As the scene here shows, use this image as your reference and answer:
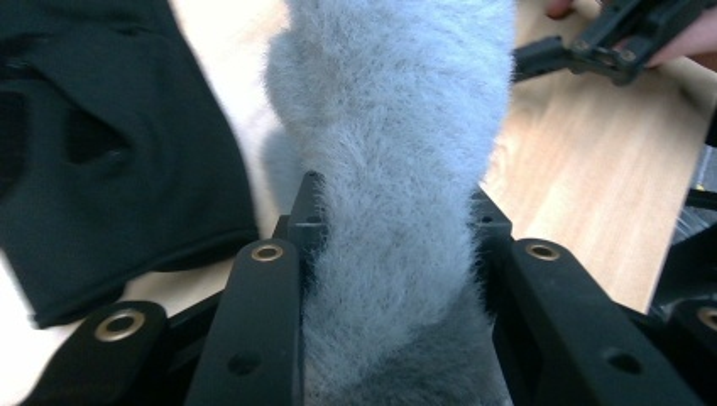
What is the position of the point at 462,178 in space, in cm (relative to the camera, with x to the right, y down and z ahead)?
(2.4, -0.6, 8.5)

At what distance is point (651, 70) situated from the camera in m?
0.278

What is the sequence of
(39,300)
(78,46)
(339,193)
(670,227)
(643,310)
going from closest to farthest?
1. (339,193)
2. (39,300)
3. (78,46)
4. (643,310)
5. (670,227)

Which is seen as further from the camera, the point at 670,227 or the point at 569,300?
the point at 670,227

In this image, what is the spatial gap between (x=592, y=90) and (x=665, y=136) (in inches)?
2.46

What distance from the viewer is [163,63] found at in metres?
0.167

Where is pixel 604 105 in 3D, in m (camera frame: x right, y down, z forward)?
(0.171, -0.068, 0.253)

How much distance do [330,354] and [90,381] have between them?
0.041 m

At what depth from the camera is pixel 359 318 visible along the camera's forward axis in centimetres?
7.6

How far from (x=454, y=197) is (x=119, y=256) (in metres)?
0.117

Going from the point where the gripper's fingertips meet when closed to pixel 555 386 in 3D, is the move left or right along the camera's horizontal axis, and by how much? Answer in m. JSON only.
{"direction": "right", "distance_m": 0.020}

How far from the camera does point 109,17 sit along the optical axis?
0.167 m

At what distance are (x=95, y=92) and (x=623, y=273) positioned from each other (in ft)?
0.925

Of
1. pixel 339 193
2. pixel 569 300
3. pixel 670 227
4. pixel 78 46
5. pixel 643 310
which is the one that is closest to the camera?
pixel 569 300

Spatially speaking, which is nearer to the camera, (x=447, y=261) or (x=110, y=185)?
(x=447, y=261)

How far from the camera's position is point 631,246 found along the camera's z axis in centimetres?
21.7

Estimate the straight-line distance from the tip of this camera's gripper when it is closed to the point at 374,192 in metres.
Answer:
0.030

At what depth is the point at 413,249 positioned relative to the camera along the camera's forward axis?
7.9 cm

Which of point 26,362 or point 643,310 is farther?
point 643,310

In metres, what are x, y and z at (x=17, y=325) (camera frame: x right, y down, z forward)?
(-0.123, 0.044, 0.132)

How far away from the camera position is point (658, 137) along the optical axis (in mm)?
256

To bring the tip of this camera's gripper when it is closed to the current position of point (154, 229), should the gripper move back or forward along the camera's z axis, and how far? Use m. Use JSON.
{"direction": "forward", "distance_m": 0.023}

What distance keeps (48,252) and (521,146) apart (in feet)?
0.766

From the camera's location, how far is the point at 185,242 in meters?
0.136

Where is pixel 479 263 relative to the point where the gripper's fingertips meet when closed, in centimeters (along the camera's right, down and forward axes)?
(1.7, 1.1, -2.9)

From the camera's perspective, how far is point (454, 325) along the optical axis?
0.253 feet

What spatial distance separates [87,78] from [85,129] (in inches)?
0.94
